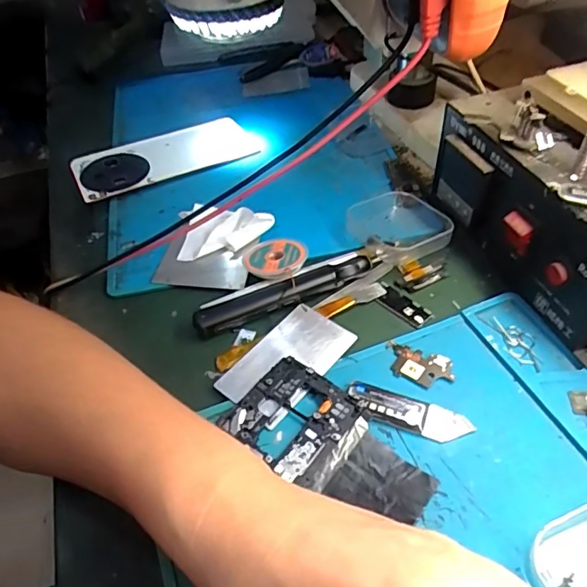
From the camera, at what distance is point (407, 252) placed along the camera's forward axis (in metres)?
0.352

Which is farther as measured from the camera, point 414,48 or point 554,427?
point 414,48

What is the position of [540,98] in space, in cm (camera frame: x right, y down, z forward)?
(14.8, -11.7, 30.5)

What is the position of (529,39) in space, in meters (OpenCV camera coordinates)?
(0.244, -0.263, 0.526)

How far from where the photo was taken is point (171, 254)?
37.0 centimetres

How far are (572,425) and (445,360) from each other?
0.071 metres

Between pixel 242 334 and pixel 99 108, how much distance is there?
0.401 meters

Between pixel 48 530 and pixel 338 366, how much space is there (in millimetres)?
957

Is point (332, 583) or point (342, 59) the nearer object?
point (332, 583)

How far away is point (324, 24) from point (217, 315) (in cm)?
53.1

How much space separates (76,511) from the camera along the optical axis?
247 millimetres

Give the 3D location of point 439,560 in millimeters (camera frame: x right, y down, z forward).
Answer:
(46, 85, 162)

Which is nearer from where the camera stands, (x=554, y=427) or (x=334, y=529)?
(x=334, y=529)

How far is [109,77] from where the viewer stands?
535 mm

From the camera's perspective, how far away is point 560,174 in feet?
0.898

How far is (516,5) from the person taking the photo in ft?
1.962

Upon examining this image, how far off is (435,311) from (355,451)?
113 mm

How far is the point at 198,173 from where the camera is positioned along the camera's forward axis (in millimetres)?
442

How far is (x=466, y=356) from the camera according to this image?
0.298 m

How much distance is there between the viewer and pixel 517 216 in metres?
0.295

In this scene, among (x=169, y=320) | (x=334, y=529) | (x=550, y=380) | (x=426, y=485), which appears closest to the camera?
(x=334, y=529)

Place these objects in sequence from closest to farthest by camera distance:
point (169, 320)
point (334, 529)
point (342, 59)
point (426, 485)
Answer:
1. point (334, 529)
2. point (426, 485)
3. point (169, 320)
4. point (342, 59)

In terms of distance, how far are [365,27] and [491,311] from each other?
0.237m
